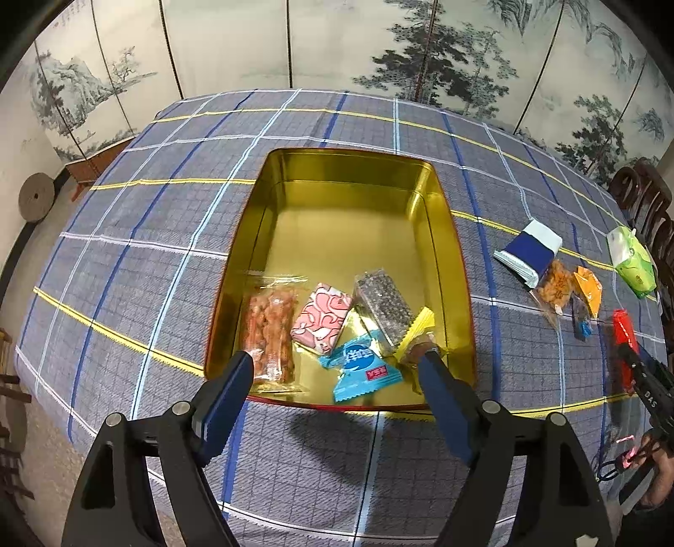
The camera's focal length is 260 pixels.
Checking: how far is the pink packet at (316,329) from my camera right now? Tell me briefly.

The depth of the pink packet at (316,329) is 17.9 cm.

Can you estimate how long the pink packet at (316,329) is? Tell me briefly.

The maximum extent of the pink packet at (316,329) is roughly 4.9 cm.

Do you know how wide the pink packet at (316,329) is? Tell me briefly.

The span of the pink packet at (316,329) from edge to edge is 3.1 cm.

